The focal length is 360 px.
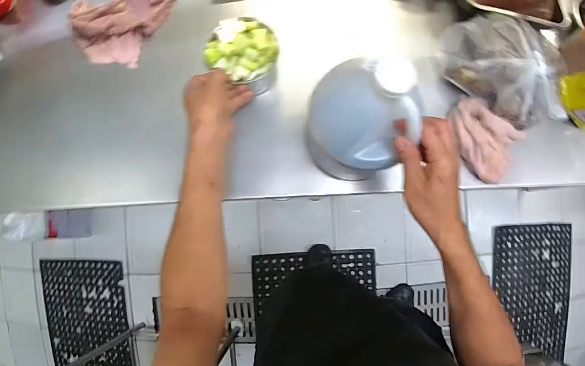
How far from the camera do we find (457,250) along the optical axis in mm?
372

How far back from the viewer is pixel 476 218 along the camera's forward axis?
1.355 metres

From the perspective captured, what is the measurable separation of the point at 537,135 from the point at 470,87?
0.175m

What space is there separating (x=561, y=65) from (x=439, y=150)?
45.4cm

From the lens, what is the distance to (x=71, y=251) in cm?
135.1

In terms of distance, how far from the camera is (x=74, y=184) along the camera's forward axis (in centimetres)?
92.8

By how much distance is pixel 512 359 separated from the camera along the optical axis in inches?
13.89

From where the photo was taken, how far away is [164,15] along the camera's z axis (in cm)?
61.8

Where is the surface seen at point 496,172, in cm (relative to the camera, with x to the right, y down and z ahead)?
(36.4, -2.2, 56.1)

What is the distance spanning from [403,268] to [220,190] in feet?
3.628

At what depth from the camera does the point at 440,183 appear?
367 mm

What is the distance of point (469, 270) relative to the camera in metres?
0.372

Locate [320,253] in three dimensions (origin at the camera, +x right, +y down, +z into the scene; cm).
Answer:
(10.2, 26.1, 129.7)

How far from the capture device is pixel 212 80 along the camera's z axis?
1.598 feet

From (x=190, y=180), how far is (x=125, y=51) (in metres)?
0.357

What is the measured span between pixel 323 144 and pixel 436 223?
16.7cm

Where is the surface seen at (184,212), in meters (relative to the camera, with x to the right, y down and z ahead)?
(-0.135, 0.036, 0.430)
